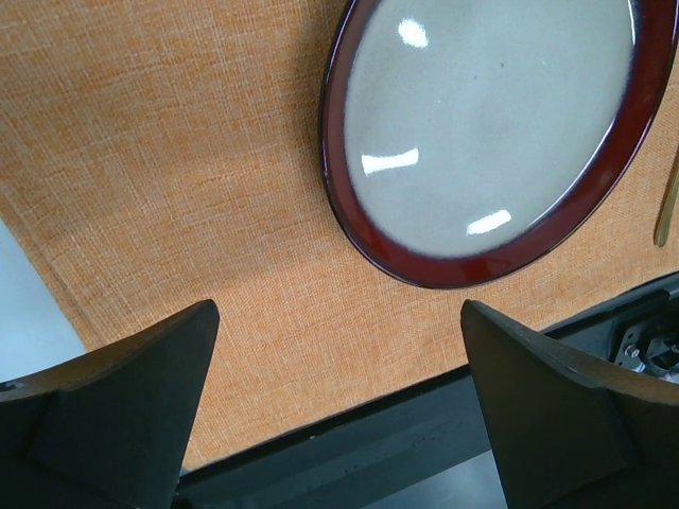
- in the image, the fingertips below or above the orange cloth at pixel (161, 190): below
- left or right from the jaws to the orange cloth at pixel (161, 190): left
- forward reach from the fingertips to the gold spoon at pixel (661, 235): 0.142 meters
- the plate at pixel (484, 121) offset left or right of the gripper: 0.075 meters right
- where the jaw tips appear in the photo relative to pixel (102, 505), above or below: above
